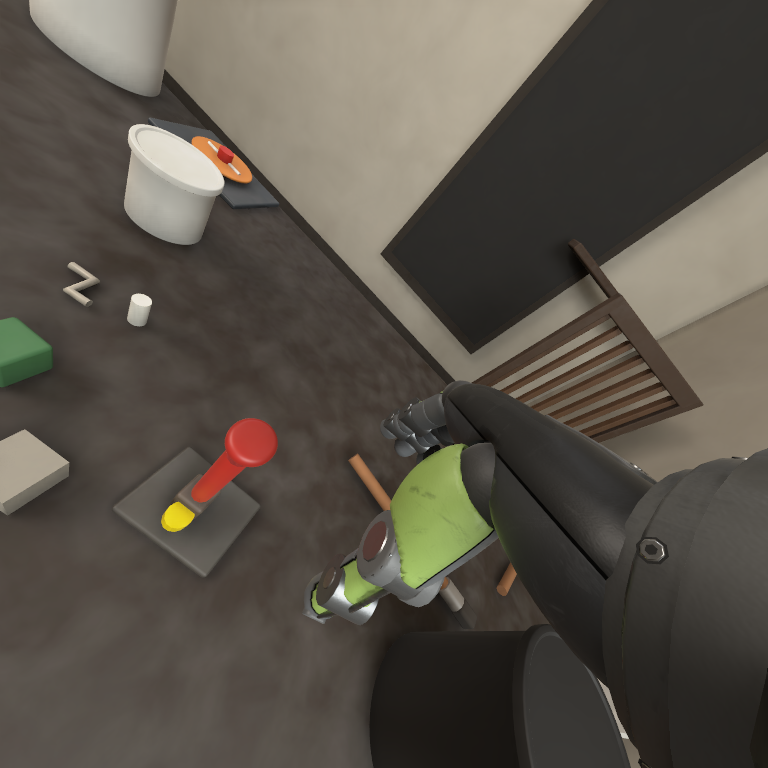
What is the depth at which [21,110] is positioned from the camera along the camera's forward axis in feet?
1.129

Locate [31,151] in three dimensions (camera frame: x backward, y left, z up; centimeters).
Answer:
(-32.7, 39.3, 25.9)

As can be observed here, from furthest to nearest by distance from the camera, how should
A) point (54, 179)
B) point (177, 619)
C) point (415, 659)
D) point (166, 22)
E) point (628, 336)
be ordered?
point (628, 336) → point (166, 22) → point (54, 179) → point (415, 659) → point (177, 619)

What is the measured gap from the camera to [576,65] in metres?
1.297

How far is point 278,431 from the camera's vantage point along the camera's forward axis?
1.150 feet

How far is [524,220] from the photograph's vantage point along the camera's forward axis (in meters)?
1.641

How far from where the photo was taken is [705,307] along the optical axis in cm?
164.7

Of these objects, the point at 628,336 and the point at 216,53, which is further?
the point at 216,53

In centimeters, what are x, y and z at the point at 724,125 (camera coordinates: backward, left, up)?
(-124.9, -144.9, 110.0)

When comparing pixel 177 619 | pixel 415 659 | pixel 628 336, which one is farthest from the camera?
pixel 628 336

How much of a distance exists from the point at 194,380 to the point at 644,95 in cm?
206.9

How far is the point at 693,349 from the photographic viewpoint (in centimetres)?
156.0

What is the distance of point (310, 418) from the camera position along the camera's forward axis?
391 millimetres

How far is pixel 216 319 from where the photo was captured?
0.373 metres

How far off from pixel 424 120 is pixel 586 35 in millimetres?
741

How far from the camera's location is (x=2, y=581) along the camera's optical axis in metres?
0.179

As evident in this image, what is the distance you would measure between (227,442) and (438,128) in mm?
2099

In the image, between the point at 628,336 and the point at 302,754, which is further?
the point at 628,336

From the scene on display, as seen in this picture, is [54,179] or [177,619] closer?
[177,619]

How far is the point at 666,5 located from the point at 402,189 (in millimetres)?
1231

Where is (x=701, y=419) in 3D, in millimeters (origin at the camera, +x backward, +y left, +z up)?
(-1271, -1374, -154)

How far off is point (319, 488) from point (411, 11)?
2236mm

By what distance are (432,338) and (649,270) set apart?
1.310 m
